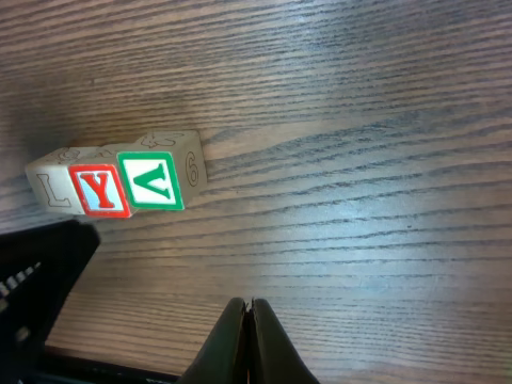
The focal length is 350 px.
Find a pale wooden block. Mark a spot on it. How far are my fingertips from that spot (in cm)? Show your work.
Where the fingertips would meet: pixel (245, 317), depth ~ 9.5 cm
Pale wooden block: pixel (162, 170), depth ~ 15.7 cm
Forward = object depth - fingertip depth = 15.7 - 9.5 = 6.2 cm
Right of the fingertips ~ -3.8 cm
Down from the fingertips ~ -4.4 cm
Distance = sqrt(forward**2 + right**2 + down**2) = sqrt(6.2**2 + (-3.8)**2 + (-4.4)**2) = 8.5 cm
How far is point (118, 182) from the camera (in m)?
0.17
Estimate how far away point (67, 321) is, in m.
0.30
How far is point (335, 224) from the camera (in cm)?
17.8
